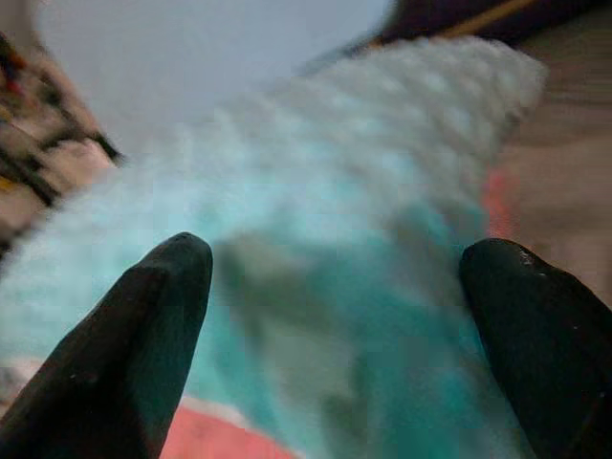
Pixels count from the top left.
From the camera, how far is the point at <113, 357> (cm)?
5.9 centimeters

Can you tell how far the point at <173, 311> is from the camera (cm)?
7.7 centimeters

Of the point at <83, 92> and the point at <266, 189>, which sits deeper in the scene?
the point at <83, 92>

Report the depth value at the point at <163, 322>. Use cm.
7.1 centimeters

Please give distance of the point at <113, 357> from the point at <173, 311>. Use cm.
1.8 centimeters

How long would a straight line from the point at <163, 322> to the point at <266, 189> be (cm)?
6.3 centimeters

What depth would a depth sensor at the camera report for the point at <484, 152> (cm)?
16.2 centimeters

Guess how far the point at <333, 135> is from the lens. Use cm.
13.9 centimeters

